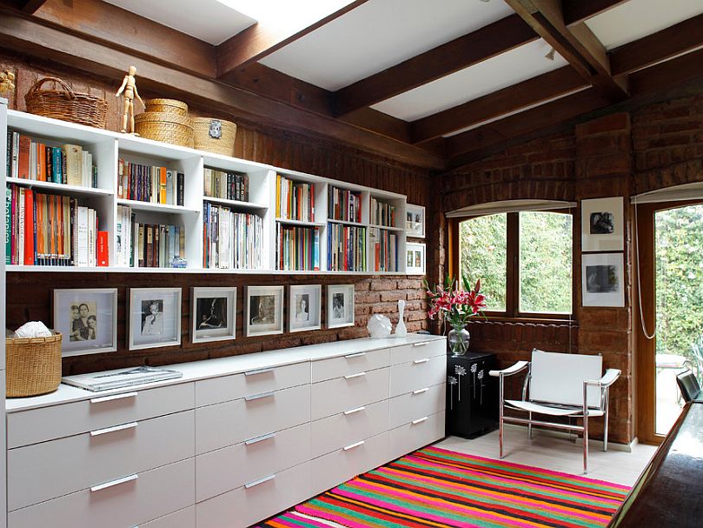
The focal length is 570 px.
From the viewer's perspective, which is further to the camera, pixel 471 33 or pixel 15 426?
pixel 471 33

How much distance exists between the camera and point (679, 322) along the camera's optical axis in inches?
179

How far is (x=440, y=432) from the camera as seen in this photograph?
4.64m

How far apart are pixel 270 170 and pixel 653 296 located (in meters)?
3.32

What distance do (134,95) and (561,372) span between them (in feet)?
12.2

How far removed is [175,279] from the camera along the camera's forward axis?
10.5 ft

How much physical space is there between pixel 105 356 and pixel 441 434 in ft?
9.27

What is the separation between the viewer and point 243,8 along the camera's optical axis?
2767mm

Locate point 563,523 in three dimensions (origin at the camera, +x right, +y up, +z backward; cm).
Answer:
(118, -144, -316)

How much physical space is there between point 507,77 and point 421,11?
1.34 meters

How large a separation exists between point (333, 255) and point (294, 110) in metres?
1.00

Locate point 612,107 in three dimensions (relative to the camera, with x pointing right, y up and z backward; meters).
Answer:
(2.09, 1.25, -4.55)

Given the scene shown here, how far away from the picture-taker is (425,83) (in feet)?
12.0

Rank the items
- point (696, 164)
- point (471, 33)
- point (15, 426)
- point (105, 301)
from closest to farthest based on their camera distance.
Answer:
point (15, 426), point (105, 301), point (471, 33), point (696, 164)

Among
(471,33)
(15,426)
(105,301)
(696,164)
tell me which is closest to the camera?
(15,426)

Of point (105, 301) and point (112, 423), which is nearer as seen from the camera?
point (112, 423)

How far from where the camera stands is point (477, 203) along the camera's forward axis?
5.23m

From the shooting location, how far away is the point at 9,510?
2046mm

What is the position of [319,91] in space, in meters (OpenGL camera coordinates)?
(-0.22, 1.18, -3.89)

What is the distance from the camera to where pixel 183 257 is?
3.06 m

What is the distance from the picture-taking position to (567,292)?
195 inches

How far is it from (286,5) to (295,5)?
6 cm
